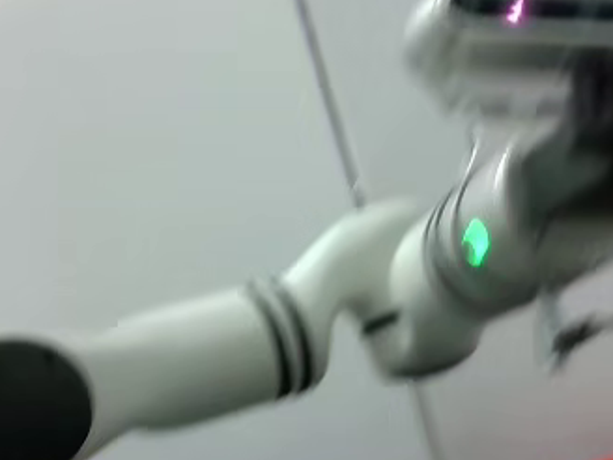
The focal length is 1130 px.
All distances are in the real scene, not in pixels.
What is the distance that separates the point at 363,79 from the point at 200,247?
0.582 feet

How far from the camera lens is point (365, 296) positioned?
1.935ft

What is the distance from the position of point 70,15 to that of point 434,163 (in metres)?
0.30

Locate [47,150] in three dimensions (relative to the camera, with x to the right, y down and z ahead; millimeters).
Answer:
(-194, -59, 858)

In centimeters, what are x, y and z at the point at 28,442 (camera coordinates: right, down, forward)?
(-12.1, 9.3, 49.2)

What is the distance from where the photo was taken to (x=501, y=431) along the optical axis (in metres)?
0.81

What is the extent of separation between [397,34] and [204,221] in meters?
0.20

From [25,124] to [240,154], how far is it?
0.16 meters

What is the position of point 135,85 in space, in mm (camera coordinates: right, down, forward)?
(-129, -109, 865)

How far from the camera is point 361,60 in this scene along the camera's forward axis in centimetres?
86.8

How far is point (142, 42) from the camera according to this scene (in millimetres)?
870

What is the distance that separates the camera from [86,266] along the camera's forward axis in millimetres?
843

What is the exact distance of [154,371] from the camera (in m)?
0.53

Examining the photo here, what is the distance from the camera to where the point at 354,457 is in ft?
2.67

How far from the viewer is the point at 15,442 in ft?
1.61

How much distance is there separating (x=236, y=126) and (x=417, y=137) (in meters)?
0.14

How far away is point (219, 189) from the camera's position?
33.53 inches
